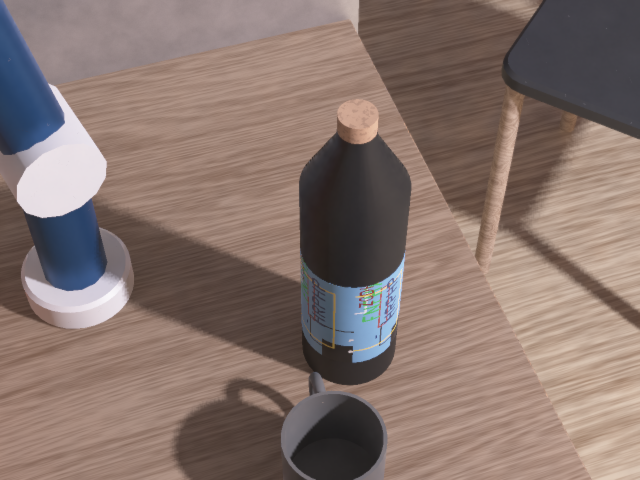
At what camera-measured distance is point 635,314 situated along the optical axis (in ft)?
6.02

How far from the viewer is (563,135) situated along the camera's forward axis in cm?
208.1

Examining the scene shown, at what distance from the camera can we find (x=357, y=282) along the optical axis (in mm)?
901

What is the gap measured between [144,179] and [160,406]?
10.86 inches

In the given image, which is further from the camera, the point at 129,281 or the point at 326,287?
the point at 129,281

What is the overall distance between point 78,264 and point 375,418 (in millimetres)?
311

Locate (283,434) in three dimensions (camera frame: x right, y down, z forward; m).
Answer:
(-0.030, 0.158, 0.907)

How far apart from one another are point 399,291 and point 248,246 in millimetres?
223

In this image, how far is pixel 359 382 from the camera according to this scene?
1.03 metres

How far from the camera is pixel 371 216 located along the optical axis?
84.4cm

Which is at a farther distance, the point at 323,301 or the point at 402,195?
the point at 323,301

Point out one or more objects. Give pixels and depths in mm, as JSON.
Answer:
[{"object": "bottle", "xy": [352, 249], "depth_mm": 867}]

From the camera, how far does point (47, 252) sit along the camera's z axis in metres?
1.01

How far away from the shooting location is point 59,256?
3.310 feet

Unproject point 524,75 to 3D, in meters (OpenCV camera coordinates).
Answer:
(0.278, -0.224, 1.521)

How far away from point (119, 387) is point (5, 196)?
27.1cm

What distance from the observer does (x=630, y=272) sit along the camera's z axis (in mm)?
1888

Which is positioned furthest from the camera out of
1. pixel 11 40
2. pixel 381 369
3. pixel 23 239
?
pixel 23 239
